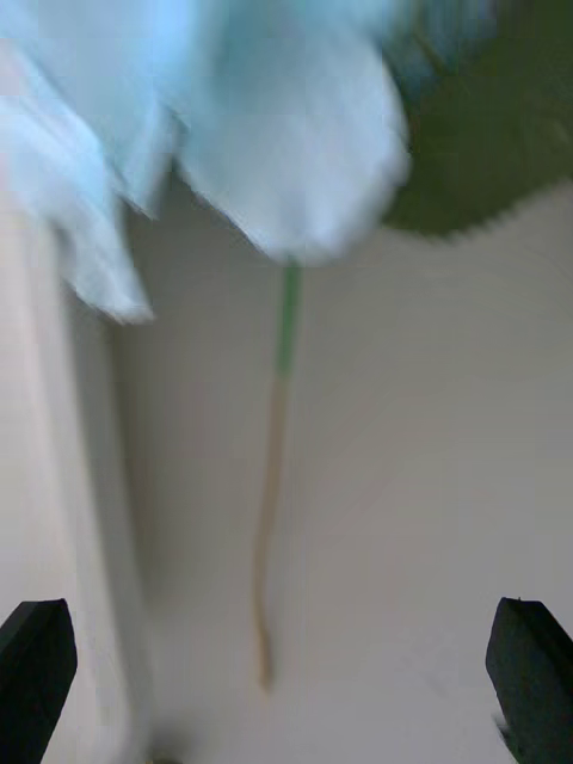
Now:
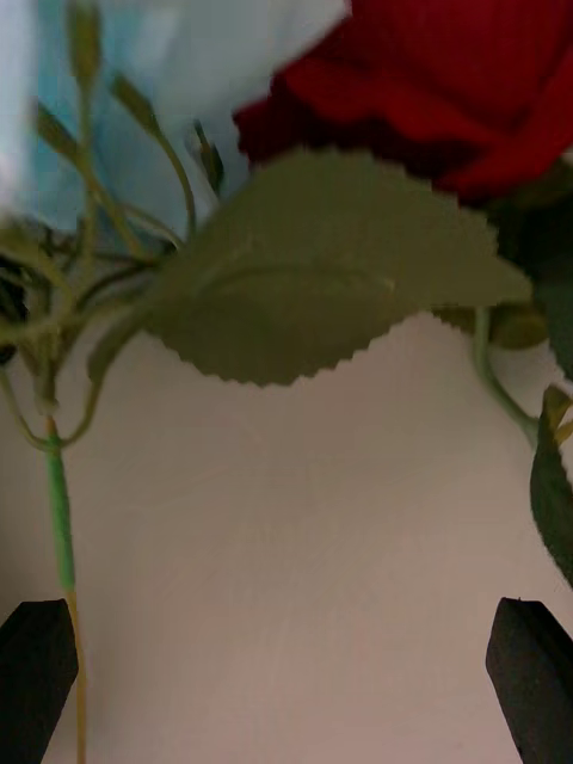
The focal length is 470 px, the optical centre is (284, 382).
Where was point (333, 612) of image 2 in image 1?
[468, 454]
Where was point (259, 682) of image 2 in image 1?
[398, 506]
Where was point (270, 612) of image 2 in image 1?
[419, 445]
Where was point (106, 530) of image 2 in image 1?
[308, 350]
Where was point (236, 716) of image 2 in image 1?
[374, 534]
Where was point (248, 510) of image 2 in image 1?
[420, 351]
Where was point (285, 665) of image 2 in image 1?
[422, 494]
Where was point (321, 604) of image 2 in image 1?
[460, 444]
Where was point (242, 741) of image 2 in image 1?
[374, 558]
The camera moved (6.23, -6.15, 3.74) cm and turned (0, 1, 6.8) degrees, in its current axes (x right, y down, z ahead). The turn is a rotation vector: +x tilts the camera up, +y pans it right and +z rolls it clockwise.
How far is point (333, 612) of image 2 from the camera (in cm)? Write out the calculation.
Same point in image 1: (468, 454)
Lens distortion: small
With the camera's turn undone = (468, 454) rotated by (0, -1, -6.8) degrees = (466, 432)
Shift in y = 432 - 612 = -180 px
Pixels from centre = 432 - 382 = 50 px
Depth = (focal length * move down - pixels from centre * move ahead) / shift = (470 * (-6.15) - 50 * 3.74) / (-180) = (-2890.5 - 187) / (-180) = -3077.5 / (-180) = 17.1 cm
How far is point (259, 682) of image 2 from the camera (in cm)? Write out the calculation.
Same point in image 1: (398, 506)
Lens distortion: small
With the camera's turn undone = (398, 506) rotated by (0, -1, -6.8) degrees = (403, 492)
Shift in y = 492 - 682 = -190 px
Pixels from centre = 492 - 382 = 110 px
Depth = (focal length * move down - pixels from centre * move ahead) / shift = (470 * (-6.15) - 110 * 3.74) / (-190) = (-2890.5 - 411.4) / (-190) = -3301.9 / (-190) = 17.4 cm
